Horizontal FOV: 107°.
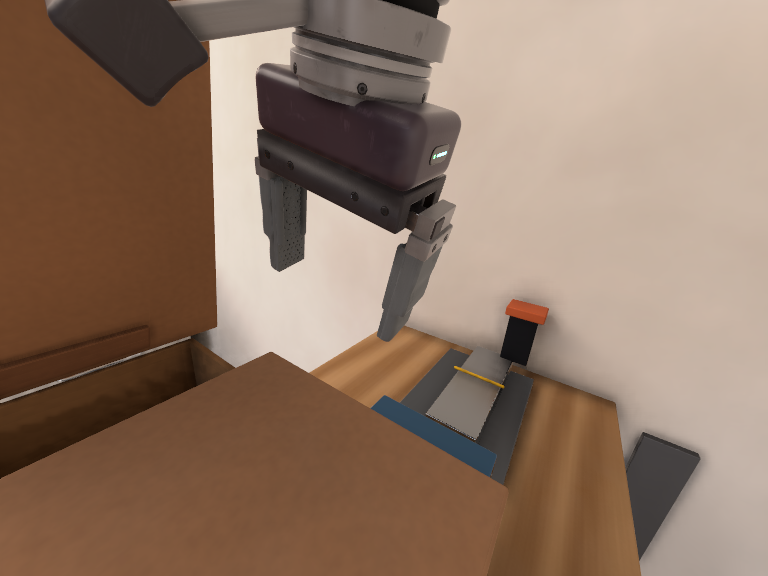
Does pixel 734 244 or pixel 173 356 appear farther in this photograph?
pixel 734 244

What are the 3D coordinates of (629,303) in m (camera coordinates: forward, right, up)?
(0.393, 0.337, -0.021)

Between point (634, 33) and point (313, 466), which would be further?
point (634, 33)

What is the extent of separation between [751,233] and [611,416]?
0.27 m

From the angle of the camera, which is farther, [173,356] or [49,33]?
[173,356]

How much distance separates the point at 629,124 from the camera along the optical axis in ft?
1.15

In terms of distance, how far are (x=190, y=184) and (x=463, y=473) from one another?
24.9 cm

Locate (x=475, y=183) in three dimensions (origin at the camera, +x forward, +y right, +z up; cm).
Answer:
(46.8, 15.0, 17.1)

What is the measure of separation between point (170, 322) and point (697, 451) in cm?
65.0

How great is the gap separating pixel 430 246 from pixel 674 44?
1.406 feet

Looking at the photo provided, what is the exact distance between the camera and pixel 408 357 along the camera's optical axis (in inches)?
19.74

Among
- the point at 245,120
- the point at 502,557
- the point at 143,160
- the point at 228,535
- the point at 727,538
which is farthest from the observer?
the point at 245,120

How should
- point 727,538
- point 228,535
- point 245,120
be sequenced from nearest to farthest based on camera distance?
point 228,535
point 727,538
point 245,120

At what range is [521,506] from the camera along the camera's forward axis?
0.27m

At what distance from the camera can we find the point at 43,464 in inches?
5.02

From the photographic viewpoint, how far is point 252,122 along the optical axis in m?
0.74

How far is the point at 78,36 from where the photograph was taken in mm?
66

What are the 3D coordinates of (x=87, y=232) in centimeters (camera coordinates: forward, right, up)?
(17.0, -17.6, 3.3)

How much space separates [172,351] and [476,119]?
49.5 cm

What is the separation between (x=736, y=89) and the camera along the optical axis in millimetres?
301

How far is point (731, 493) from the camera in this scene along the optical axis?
14.95 inches

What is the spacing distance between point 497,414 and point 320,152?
37.2cm

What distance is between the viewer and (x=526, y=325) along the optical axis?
424 mm
